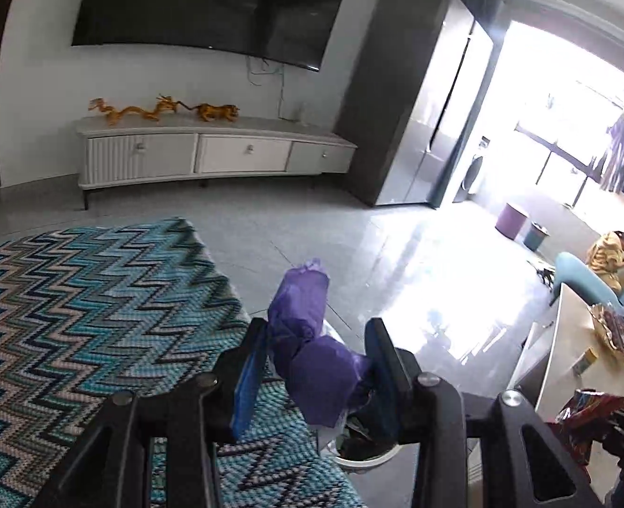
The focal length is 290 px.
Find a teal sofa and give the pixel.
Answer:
[604, 290]

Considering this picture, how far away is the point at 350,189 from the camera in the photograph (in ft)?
7.27

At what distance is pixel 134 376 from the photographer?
24.6 cm

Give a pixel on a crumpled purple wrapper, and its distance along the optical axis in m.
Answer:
[308,342], 0.103 m

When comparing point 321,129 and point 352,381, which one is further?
point 321,129

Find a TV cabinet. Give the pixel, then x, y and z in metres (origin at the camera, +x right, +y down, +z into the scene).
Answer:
(209, 153), at (-0.550, -0.533, 1.413)

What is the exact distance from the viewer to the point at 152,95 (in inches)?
48.38

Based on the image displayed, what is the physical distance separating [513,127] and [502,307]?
290.3 centimetres

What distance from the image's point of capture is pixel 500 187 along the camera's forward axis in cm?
328.4

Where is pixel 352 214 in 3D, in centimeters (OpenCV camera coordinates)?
(27.2, -26.5, 192.2)

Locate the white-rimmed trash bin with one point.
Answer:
(369, 457)

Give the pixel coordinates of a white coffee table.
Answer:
(576,356)

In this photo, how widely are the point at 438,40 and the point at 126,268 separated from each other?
204.0cm

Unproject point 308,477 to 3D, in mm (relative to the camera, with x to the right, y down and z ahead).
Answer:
(-4, 212, 216)

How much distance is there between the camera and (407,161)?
1992 mm

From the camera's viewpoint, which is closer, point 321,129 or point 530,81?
point 321,129

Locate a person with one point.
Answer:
(614,252)

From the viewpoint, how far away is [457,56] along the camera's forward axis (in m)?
1.55

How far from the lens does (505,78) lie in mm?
2056

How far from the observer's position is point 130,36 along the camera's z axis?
0.91 m

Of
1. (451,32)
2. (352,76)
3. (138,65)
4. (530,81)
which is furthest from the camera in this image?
(530,81)

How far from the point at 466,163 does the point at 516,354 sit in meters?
2.08

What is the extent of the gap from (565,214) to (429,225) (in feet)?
7.66
